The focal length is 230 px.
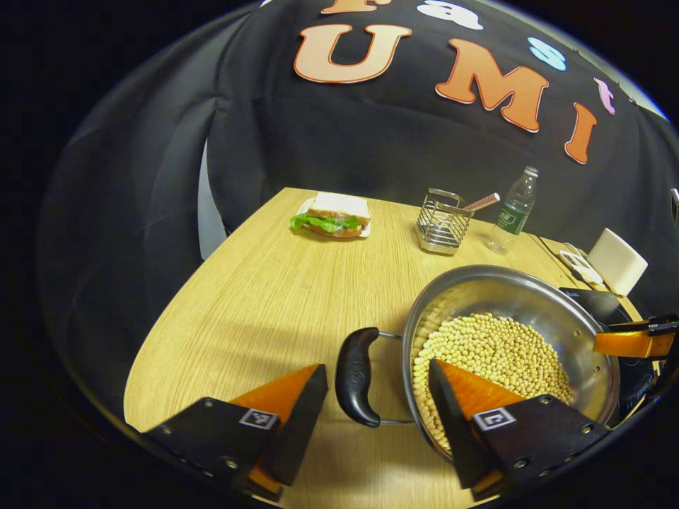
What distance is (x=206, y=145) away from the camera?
502 mm

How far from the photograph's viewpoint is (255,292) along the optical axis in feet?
0.794

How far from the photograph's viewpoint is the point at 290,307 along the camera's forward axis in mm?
231

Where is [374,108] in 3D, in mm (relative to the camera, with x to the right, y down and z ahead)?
(77, -452, 491)

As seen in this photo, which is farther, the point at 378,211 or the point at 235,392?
the point at 378,211

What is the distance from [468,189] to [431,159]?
159 millimetres

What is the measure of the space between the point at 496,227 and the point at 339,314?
403 mm

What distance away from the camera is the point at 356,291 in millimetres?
268

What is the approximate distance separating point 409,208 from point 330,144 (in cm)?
30.5

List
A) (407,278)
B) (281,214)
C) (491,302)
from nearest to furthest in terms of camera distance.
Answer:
(491,302) → (407,278) → (281,214)

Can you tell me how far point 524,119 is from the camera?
38.7cm

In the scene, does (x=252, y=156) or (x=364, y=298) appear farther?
(x=252, y=156)

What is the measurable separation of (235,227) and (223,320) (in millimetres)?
580

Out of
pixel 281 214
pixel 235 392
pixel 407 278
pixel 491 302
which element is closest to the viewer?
pixel 235 392

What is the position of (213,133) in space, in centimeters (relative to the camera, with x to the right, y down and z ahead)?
(-38.1, -39.1, 49.4)

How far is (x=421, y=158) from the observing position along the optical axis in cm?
55.7

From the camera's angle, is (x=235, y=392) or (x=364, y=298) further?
(x=364, y=298)

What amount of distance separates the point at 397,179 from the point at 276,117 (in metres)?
0.423

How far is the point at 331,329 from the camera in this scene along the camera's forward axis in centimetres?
21.5

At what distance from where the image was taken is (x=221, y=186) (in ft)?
1.960

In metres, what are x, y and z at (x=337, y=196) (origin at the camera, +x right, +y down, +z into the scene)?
(-0.007, -0.127, 0.424)

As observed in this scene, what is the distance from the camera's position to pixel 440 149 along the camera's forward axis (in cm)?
53.0

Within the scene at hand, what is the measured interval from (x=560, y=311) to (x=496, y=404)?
227 mm
